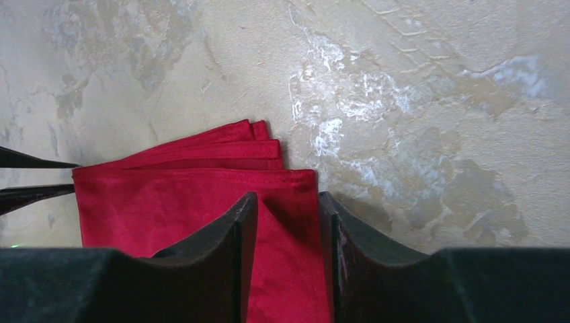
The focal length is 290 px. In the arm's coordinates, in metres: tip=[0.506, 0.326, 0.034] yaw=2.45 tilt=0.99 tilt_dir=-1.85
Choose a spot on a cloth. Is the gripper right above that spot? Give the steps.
Cloth: pixel (153, 194)
Going straight down, the gripper lands at: (297, 194)
Offset right in the image ≈ -0.126 m
Offset up in the image ≈ -0.008 m
Image right, in the arm's axes = (cos(yaw), sin(yaw)) = (cos(2.45), sin(2.45)) = (-0.770, 0.638)
Image up, in the arm's axes = (-sin(yaw), cos(yaw)) = (-0.638, -0.770)
Move = offset right × image right + offset up × image up = -0.126 × (-0.770, 0.638) + (-0.008) × (-0.638, -0.770) = (0.102, -0.074) m
Goal = tip + move = (0.506, 0.326) + (0.102, -0.074) = (0.608, 0.252) m
Distance to move = √(0.102² + (-0.074)²) = 0.126 m
Lined up (within 0.02 m)? 0.126 ≥ 0.02, so no
